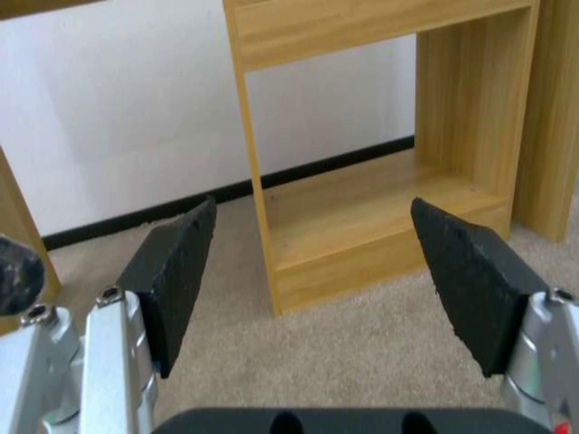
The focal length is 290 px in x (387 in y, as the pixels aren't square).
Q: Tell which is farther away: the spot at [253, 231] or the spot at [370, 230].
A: the spot at [253, 231]
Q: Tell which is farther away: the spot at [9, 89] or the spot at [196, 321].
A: the spot at [9, 89]
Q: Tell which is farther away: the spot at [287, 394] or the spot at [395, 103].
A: the spot at [395, 103]
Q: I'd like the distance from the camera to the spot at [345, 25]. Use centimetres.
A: about 48.4 centimetres
